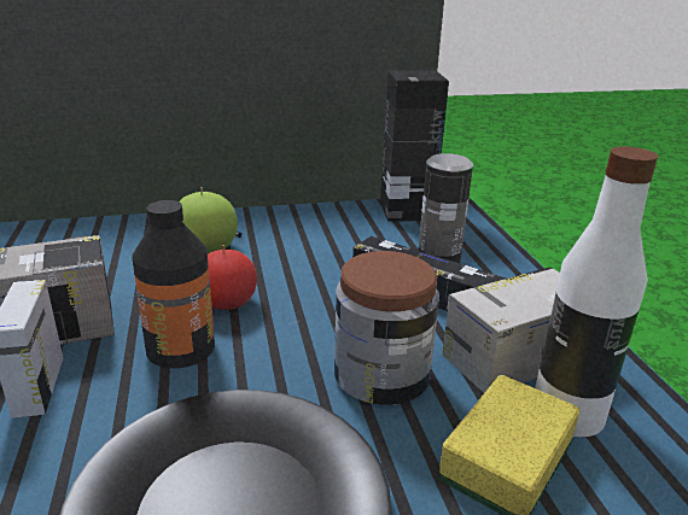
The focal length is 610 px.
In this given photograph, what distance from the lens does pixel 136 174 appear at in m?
1.046

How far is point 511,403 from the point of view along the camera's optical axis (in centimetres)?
48.3

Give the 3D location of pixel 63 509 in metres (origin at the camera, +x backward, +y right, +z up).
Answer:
(-0.403, -0.187, -0.168)

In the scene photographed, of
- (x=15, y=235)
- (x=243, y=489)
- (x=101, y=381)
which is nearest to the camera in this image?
(x=243, y=489)

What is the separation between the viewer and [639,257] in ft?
1.444

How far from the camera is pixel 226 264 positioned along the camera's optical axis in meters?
0.623

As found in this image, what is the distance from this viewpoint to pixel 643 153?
1.383 feet

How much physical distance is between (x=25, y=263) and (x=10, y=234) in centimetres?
27.8

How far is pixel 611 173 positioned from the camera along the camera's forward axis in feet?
1.392

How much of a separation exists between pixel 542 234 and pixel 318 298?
7.772 feet

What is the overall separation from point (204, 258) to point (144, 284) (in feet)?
0.184

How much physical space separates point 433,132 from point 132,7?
20.05 inches

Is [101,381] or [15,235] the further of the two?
[15,235]

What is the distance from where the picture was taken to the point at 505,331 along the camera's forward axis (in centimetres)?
51.4

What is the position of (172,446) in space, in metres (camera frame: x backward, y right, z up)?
(-0.467, -0.133, -0.146)

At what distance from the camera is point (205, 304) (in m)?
0.557

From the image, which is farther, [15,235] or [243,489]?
[15,235]

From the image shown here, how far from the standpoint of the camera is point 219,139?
1.050 metres

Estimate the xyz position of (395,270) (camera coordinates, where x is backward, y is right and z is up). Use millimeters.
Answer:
(-512, 43, -11)

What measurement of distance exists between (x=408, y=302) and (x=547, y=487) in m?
0.170

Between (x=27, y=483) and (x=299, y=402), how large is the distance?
21.0 cm

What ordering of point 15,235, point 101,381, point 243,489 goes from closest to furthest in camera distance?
point 243,489 < point 101,381 < point 15,235
